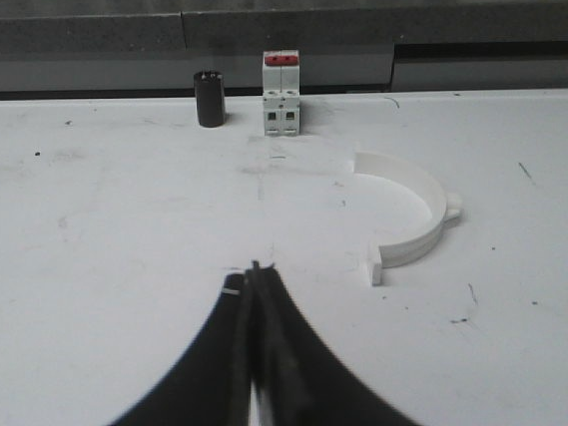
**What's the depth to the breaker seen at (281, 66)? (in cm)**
46.7 cm.

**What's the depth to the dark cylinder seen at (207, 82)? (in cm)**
48.9 cm.

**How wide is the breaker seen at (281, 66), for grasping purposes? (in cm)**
3.3 cm.

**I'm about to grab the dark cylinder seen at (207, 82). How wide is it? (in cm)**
2.9 cm.

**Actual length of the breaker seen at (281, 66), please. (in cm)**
7.9 cm.

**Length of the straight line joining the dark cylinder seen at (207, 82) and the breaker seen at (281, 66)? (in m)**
0.076 m.

